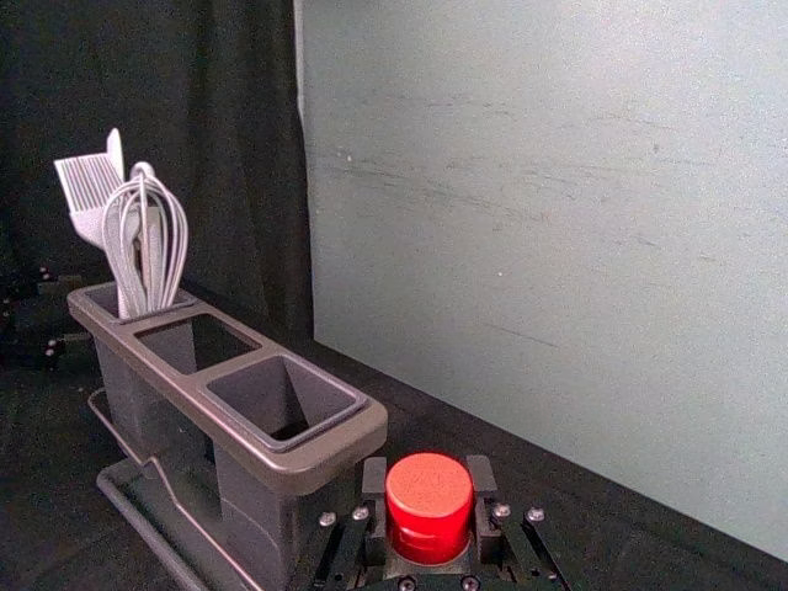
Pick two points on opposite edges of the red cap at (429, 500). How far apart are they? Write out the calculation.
Real size ≈ 2.7 cm
Opposite edges: (429, 452), (429, 564)
Size in pixels = 564 - 452 = 112 px
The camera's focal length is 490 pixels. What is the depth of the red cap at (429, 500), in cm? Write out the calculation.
Depth = focal length * real size / size in pixels = 490 * 2.7 / 112 = 11.8 cm
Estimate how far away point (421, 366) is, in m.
0.94
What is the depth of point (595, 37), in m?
0.60
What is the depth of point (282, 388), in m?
0.26
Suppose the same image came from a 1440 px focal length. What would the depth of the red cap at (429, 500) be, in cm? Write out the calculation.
Depth = focal length * real size / size in pixels = 1440 * 2.7 / 112 = 34.7 cm
